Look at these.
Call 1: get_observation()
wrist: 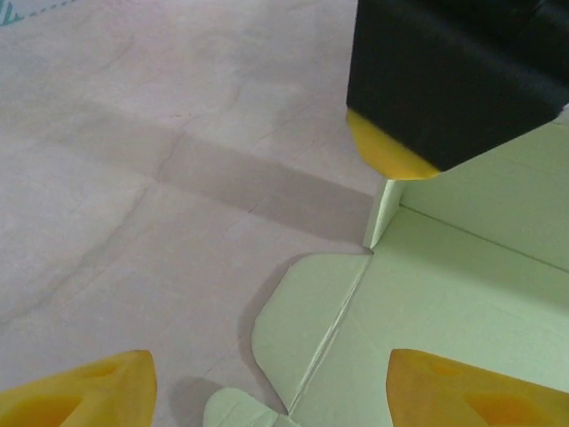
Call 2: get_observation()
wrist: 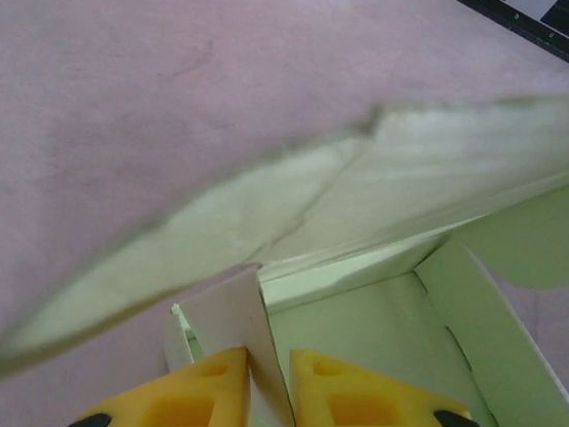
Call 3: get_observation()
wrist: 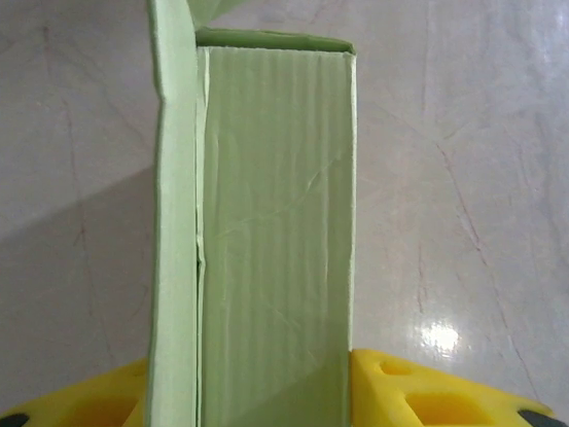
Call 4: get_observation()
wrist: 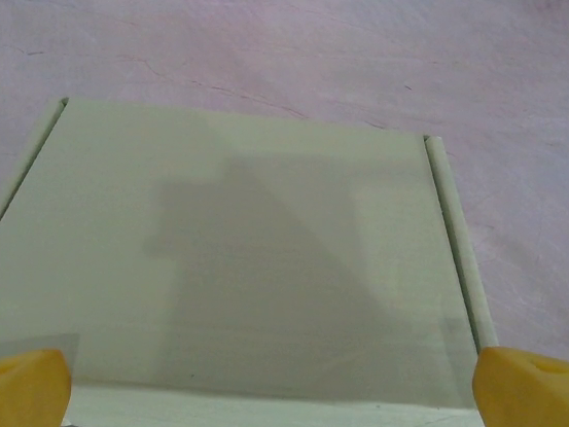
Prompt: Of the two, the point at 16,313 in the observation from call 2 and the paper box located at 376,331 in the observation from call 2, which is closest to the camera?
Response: point at 16,313 in the observation from call 2

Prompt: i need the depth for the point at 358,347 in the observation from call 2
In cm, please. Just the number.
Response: 20.1

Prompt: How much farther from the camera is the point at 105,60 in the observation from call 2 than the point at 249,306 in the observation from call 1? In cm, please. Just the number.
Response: 3.8

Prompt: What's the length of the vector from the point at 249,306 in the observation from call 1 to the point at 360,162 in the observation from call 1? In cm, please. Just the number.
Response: 12.7

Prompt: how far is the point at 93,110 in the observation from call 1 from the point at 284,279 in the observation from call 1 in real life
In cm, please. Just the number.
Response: 22.2

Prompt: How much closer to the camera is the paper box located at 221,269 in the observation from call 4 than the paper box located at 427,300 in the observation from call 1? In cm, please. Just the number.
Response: 10.3

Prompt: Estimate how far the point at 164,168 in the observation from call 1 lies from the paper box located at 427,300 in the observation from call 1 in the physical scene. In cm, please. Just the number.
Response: 19.2

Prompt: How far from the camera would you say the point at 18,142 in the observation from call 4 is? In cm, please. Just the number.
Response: 19.0

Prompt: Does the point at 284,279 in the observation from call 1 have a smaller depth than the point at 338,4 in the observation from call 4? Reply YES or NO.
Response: YES

